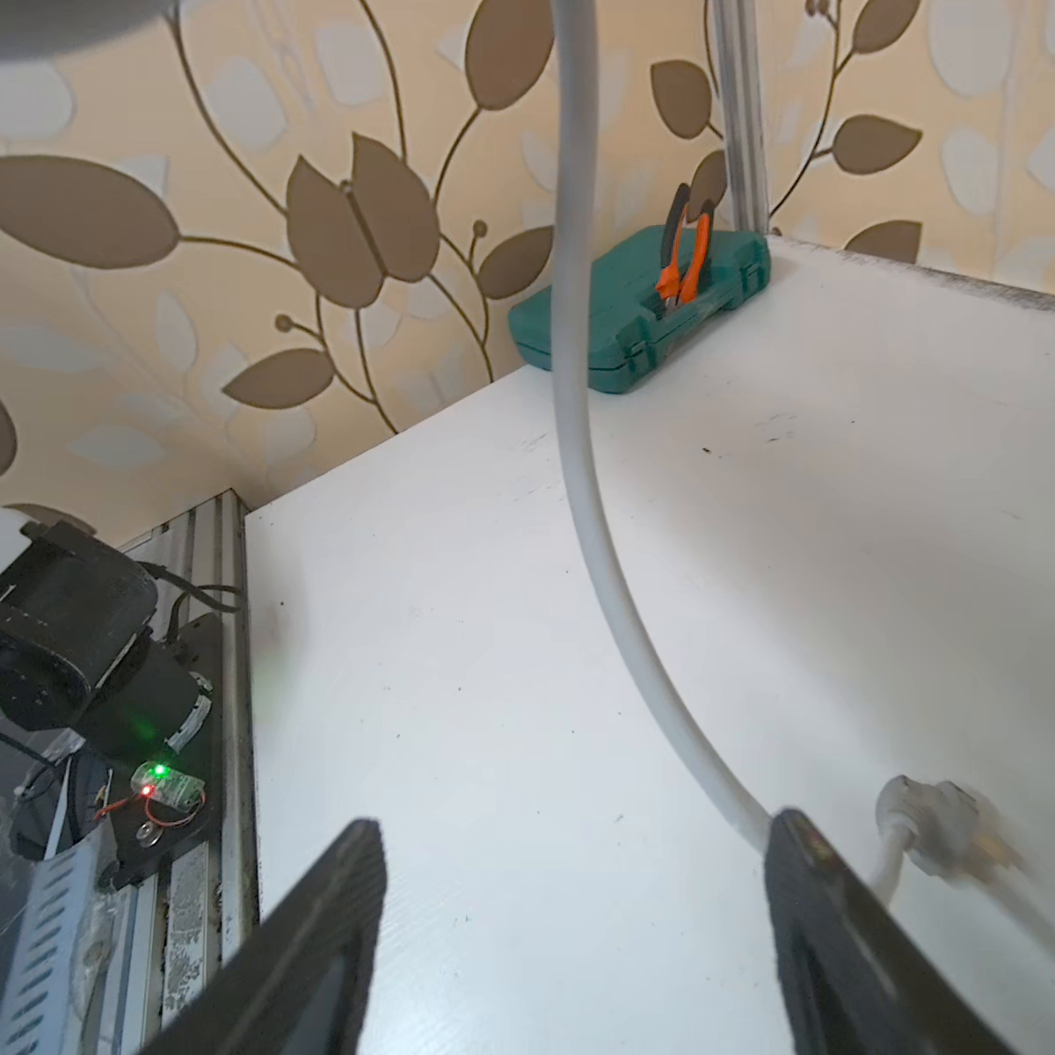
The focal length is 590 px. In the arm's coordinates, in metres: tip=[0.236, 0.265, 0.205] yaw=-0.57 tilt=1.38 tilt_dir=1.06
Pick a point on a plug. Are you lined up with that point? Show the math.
Plug: at (940, 821)
Going straight down, the gripper lands: below the picture
Offset right in the picture ≈ 0.109 m
Offset up in the picture ≈ 0.075 m
Picture right, in the arm's axes = (cos(yaw), sin(yaw)) = (cos(-0.57), sin(-0.57)) = (0.842, -0.540)
Picture up, in the arm's axes = (-sin(yaw), cos(yaw)) = (0.540, 0.842)
Move = offset right · picture right + offset up · picture up = 0.109 · (0.842, -0.540) + 0.075 · (0.540, 0.842) = (0.132, 0.004) m
New position = tip + move = (0.236, 0.265) + (0.132, 0.004) = (0.368, 0.269) m
Distance to move = √(0.132² + 0.004²) = 0.132 m
Lined up (within 0.02 m)? 0.132 ≥ 0.02, so no
